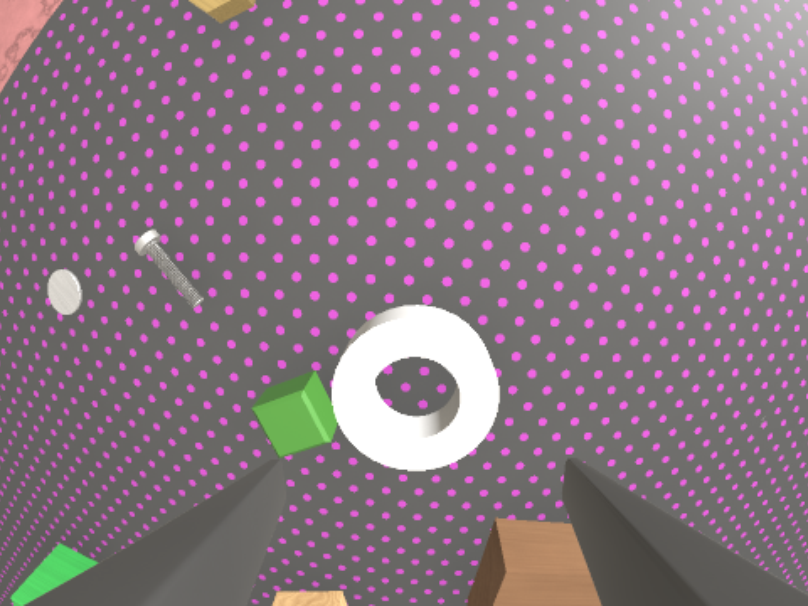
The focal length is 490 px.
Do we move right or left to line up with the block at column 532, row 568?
Right.
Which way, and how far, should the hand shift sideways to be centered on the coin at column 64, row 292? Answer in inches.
Left 6.4 inches.
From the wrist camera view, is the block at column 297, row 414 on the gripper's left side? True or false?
True.
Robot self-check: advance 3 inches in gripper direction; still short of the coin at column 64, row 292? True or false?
False.
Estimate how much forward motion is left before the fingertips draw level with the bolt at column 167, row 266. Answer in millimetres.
49 millimetres.
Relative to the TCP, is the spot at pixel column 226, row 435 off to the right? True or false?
False.
